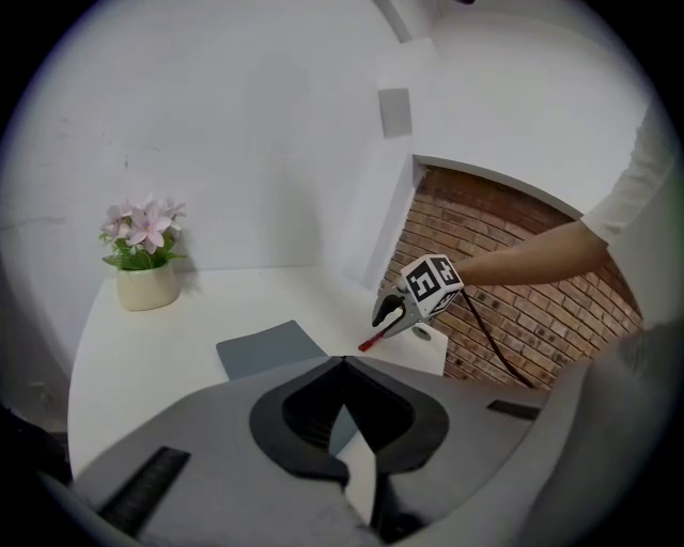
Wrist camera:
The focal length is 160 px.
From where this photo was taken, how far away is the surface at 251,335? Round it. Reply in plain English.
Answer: Seen from the camera, the surface at 251,335 lies at a depth of 10 inches.
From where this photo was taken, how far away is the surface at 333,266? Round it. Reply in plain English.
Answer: Seen from the camera, the surface at 333,266 lies at a depth of 33 inches.
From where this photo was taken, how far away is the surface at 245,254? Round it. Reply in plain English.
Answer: Seen from the camera, the surface at 245,254 lies at a depth of 19 inches.
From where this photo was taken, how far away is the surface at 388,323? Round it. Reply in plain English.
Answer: Seen from the camera, the surface at 388,323 lies at a depth of 19 inches.
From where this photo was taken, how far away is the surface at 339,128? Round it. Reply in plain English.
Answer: Seen from the camera, the surface at 339,128 lies at a depth of 20 inches.
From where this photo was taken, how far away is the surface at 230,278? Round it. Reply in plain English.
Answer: Seen from the camera, the surface at 230,278 lies at a depth of 16 inches.
